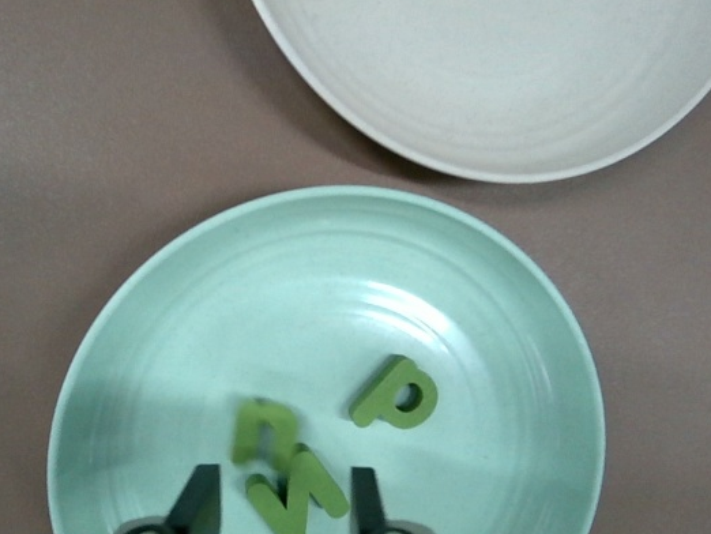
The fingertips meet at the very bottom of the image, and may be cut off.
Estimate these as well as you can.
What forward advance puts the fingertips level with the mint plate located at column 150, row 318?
0.022 m
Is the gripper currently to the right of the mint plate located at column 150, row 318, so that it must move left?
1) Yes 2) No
1
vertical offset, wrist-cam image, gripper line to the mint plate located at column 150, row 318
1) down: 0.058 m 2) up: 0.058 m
2
